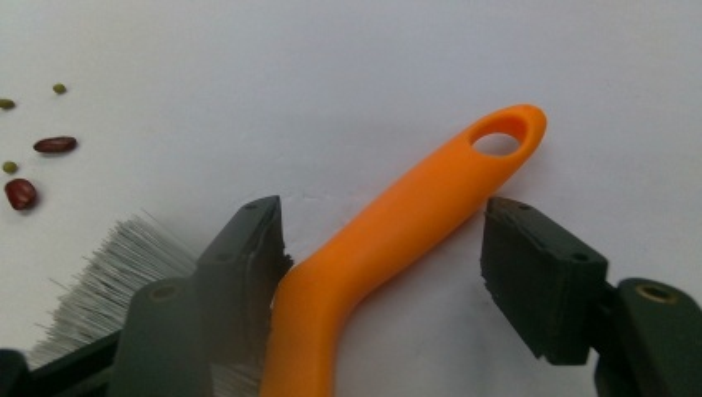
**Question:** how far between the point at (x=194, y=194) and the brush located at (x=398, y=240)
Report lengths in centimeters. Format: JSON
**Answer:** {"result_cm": 8.3}

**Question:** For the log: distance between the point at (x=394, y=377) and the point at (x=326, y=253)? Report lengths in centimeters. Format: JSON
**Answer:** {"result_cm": 4.1}

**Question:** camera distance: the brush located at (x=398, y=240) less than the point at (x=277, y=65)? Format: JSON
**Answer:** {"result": true}

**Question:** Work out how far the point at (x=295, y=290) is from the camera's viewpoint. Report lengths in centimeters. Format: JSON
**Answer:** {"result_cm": 8.3}

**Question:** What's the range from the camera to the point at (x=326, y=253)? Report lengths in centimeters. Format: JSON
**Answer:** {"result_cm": 8.8}

